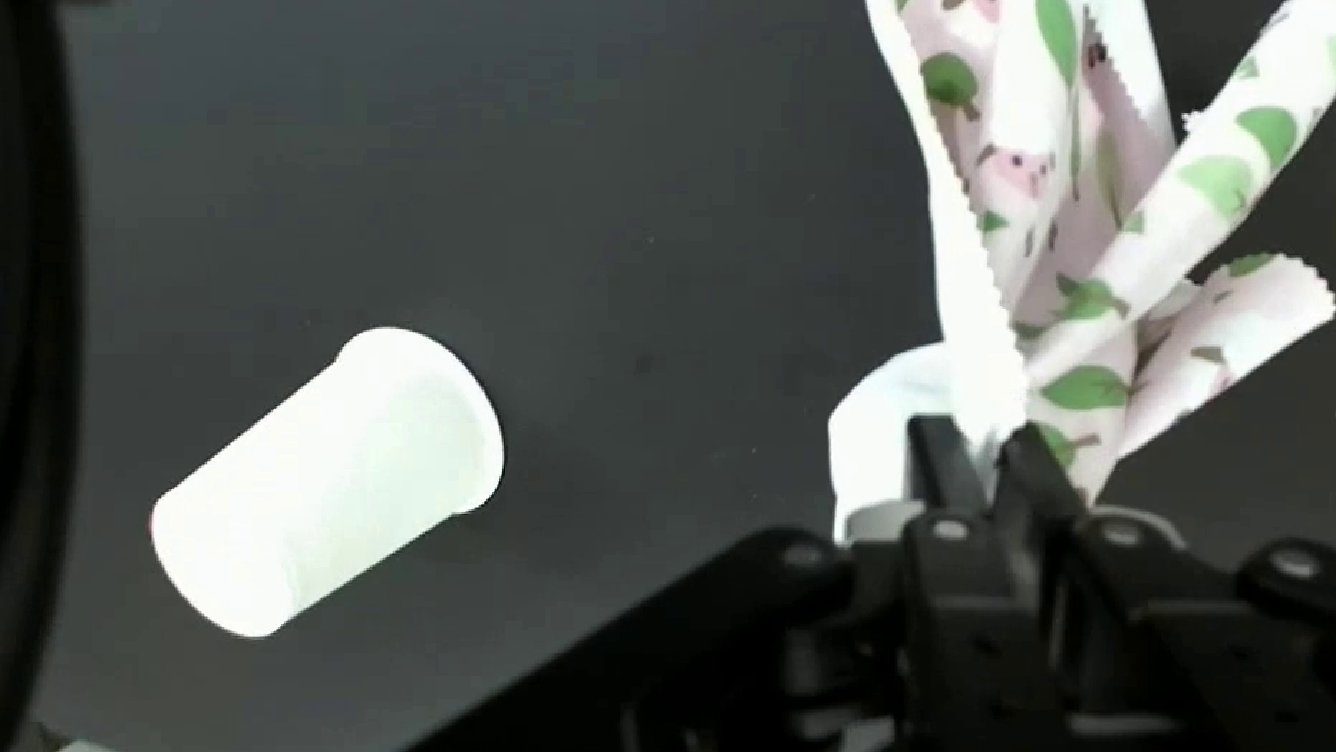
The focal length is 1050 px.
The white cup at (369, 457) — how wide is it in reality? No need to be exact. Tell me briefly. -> The white cup at (369, 457) measures 3 inches across.
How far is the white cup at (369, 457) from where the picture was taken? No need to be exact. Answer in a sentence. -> The camera depth at the white cup at (369, 457) is 16 inches.
